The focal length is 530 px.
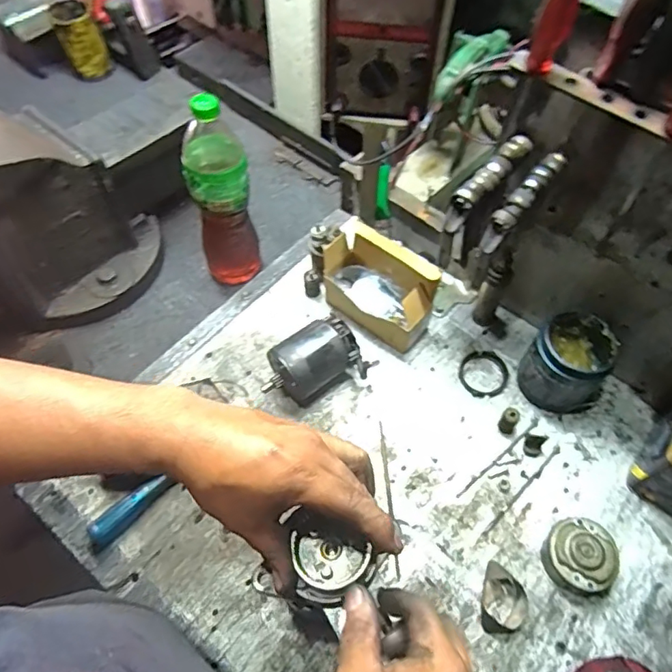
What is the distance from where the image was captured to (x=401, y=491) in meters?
0.605

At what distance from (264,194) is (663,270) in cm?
61.4

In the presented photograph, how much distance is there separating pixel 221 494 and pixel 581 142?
444mm

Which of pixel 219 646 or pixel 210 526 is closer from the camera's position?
pixel 219 646

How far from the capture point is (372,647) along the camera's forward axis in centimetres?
31.7

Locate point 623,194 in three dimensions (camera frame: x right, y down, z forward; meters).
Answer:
(0.280, -0.137, 0.507)

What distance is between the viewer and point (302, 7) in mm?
912

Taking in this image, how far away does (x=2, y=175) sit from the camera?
22.32 inches

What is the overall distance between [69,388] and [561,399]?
0.536 m

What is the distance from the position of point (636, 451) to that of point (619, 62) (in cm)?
43.8

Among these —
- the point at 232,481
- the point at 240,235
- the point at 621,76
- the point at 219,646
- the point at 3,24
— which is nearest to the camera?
the point at 232,481

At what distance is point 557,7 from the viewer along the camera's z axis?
1.322 ft

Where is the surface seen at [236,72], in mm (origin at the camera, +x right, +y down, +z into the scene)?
(-247, -660, 1363)

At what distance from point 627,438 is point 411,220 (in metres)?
0.411

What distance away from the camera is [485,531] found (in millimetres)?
581

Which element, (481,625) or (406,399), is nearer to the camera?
(481,625)

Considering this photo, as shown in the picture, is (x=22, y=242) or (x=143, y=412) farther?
(x=22, y=242)

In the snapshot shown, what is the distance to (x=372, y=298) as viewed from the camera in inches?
27.10

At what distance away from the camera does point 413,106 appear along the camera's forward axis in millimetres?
573

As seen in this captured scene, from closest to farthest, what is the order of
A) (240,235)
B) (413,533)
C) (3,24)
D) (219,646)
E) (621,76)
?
(621,76)
(219,646)
(413,533)
(240,235)
(3,24)

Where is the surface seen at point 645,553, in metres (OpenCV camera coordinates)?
(0.344, 0.242, 0.565)

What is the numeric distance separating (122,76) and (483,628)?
110.8 centimetres

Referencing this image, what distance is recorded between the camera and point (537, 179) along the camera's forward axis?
51.0 cm
